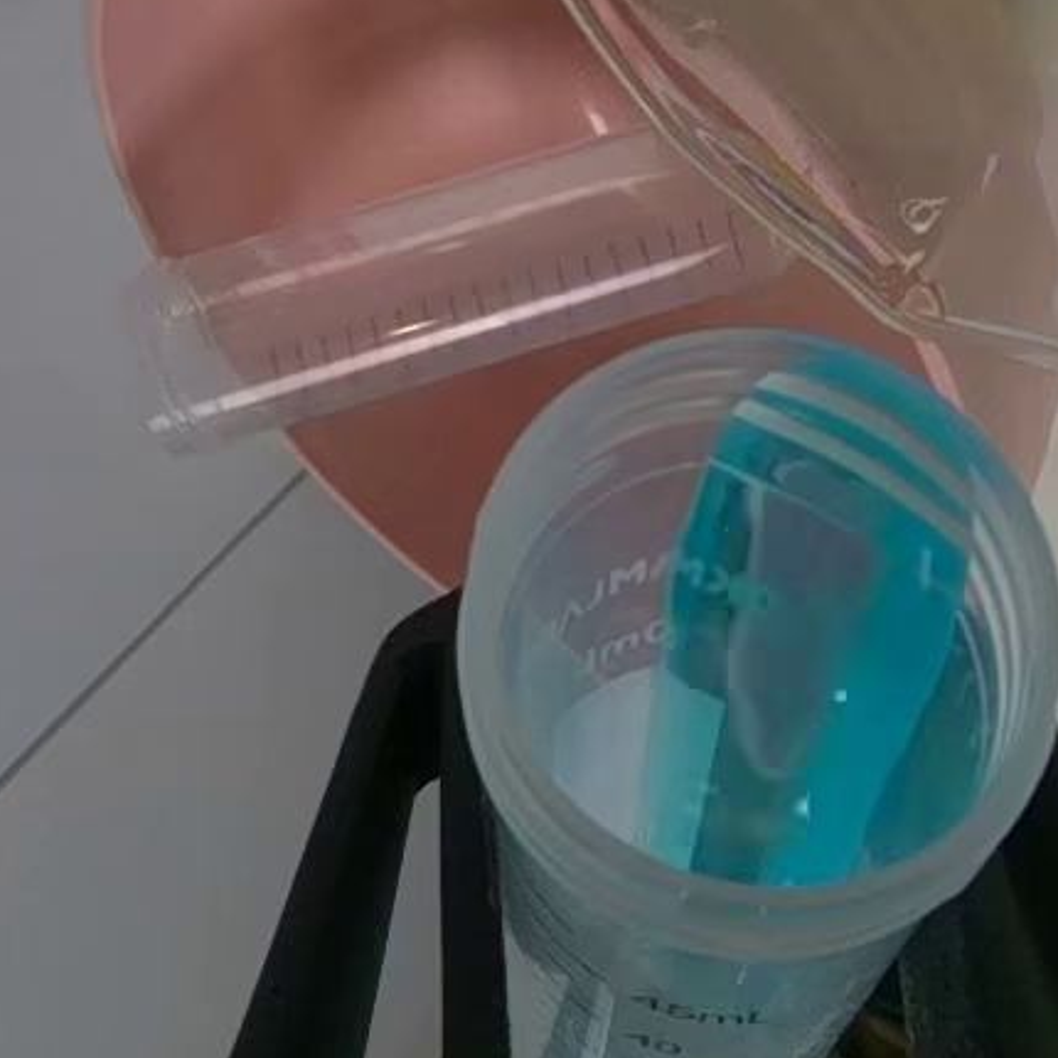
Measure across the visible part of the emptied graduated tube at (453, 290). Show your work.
Real span ≈ 2.9 cm
Opposite edges: (425, 189), (476, 371)
Apparent span = sqrt((476 - 425)^2 + (371 - 189)^2) = 189 px
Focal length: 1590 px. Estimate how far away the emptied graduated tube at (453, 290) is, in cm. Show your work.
Distance = focal length * real span / apparent span = 1590 * 2.9 / 189 = 24.4 cm
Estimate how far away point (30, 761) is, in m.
0.409
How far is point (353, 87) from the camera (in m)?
0.259
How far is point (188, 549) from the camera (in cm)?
42.1
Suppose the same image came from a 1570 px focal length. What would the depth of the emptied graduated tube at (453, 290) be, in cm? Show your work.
Distance = focal length * real span / apparent span = 1570 * 2.9 / 189 = 24.1 cm
